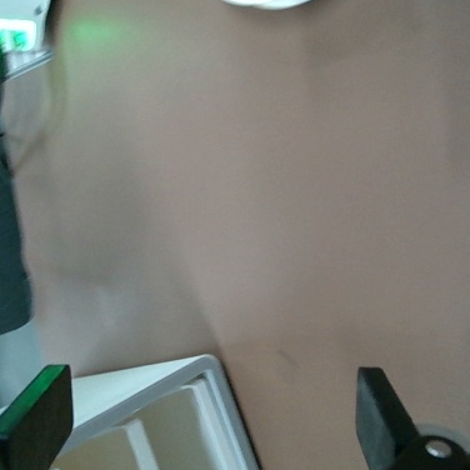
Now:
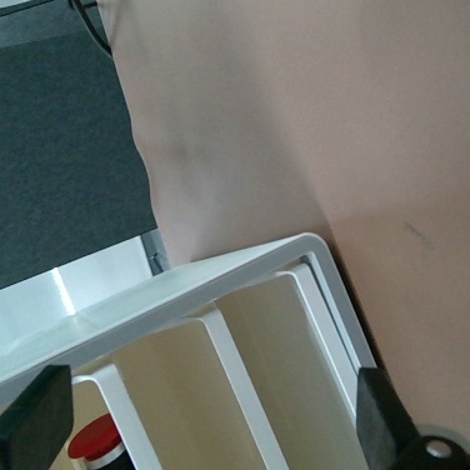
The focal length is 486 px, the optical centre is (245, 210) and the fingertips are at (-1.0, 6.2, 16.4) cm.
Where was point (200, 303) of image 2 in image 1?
[128, 414]
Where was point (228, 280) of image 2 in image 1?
[152, 391]
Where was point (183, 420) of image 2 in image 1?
out of view
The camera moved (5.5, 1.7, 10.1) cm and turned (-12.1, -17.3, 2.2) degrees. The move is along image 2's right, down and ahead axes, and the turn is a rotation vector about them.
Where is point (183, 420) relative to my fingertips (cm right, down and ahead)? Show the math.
Match in image 1: out of view, so can't triangulate
Depth ≈ 27.1 cm
Right of the camera = (x - centre x) * depth / focal length = (183 - 245) * 27.1 / 486 = -3.5 cm
Down from the camera = (y - centre y) * depth / focal length = (420 - 210) * 27.1 / 486 = 11.7 cm
From the fingertips = (right, down, depth) - fingertips = (-3.5, 11.7, 27.1) - (-1.0, 6.2, 16.4) = (-2.5, 5.5, 10.7) cm
If I closed now, would that point be between the fingertips? no
